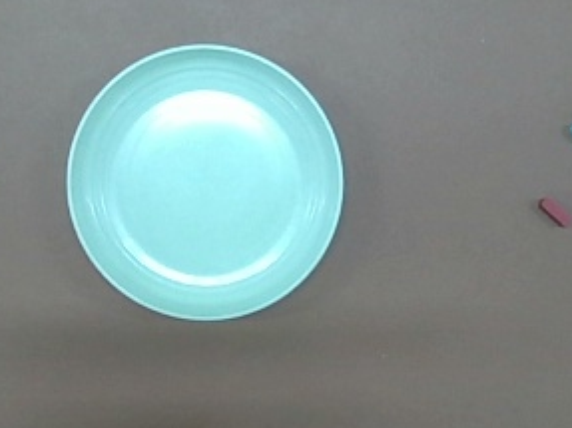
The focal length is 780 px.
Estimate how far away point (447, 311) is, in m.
0.595
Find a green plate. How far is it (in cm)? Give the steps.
Position in the image: (206, 182)
Edges: (66, 184), (343, 184)
Span in the image = 343 - 66 = 277 px
Real span ~ 19.9 cm
Depth = focal length * real span / span in the image = 780 * 19.9 / 277 = 56.0 cm
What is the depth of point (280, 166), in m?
0.571
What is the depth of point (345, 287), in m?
0.590
